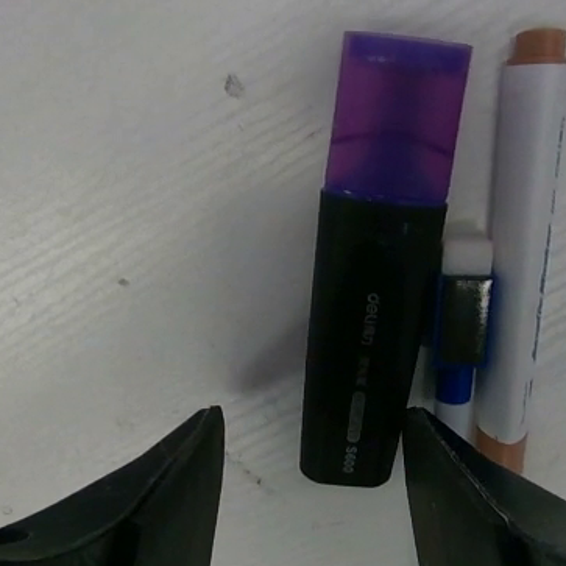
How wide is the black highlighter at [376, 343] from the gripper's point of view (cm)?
2.8 cm

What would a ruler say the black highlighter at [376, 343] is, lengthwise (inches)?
4.1 in

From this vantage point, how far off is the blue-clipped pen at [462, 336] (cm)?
14.0 cm

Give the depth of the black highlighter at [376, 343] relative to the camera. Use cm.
13.9 cm

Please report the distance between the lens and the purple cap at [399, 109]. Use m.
0.122 m

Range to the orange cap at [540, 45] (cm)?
12.2 cm

